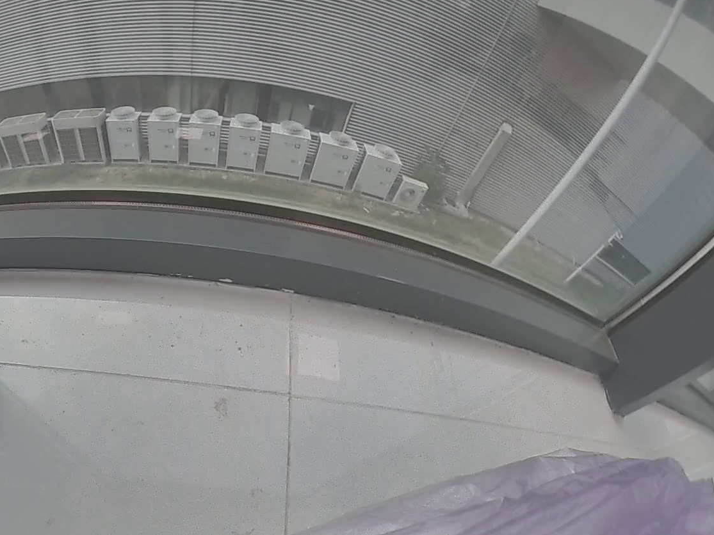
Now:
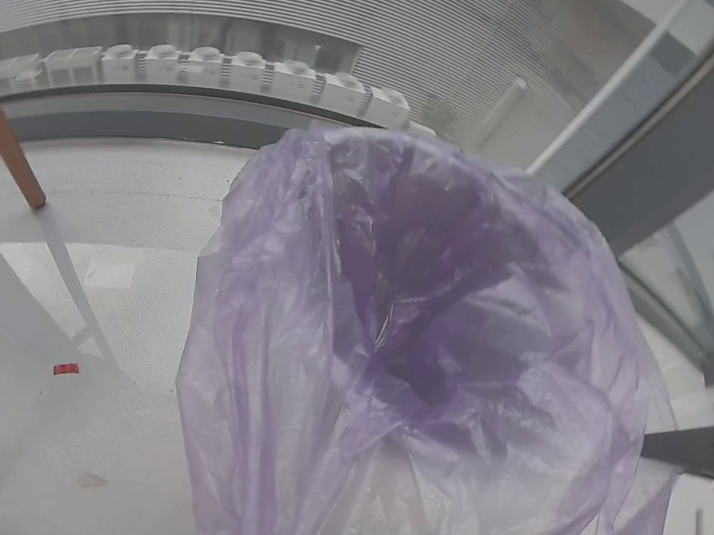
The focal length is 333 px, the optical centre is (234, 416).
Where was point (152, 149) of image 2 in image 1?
[137, 292]
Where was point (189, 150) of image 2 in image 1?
[188, 294]
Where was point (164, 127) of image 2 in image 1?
[153, 259]
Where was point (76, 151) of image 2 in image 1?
[38, 290]
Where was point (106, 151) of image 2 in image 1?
[76, 293]
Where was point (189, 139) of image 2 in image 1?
[188, 275]
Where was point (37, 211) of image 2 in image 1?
out of view
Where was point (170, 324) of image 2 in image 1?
out of view
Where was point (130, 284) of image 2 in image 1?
out of view
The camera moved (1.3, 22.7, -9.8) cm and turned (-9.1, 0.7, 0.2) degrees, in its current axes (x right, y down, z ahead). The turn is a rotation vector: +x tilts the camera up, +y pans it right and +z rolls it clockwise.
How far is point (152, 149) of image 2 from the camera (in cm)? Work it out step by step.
Match in image 1: (137, 292)
Lens distortion: too large to triangulate
Depth: about 43.9 cm
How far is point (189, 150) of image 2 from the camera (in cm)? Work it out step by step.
Match in image 1: (188, 294)
Lens distortion: too large to triangulate
Depth: about 44.6 cm
